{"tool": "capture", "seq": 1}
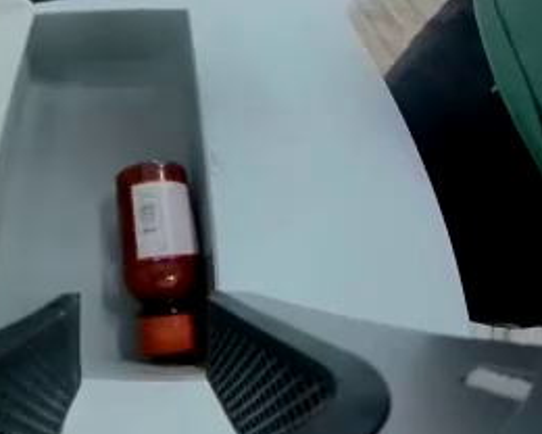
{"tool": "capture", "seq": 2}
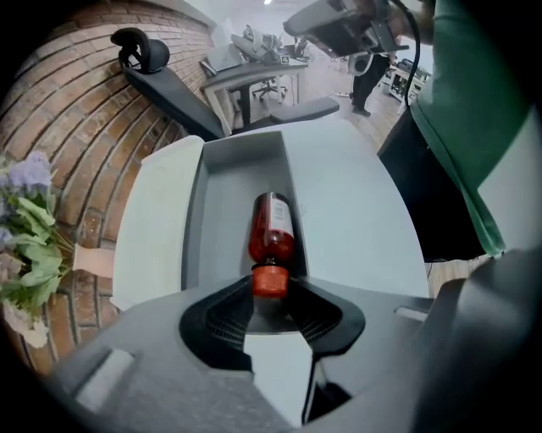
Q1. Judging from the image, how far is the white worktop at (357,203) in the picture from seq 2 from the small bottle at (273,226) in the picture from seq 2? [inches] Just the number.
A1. 5.5

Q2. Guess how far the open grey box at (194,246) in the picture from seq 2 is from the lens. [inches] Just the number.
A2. 6.1

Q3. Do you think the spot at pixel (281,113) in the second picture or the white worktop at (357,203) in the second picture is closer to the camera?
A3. white worktop at (357,203) in the second picture

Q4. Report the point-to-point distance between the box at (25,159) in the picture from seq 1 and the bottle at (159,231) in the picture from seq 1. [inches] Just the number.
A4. 4.9

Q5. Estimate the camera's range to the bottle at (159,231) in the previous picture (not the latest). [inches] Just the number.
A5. 6.5

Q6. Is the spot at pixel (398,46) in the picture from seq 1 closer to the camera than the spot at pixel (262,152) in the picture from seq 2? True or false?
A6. False.

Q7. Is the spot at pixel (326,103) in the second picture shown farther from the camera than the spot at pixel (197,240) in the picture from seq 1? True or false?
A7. True.

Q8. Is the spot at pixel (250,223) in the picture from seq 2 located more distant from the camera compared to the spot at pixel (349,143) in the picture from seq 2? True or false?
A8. False.

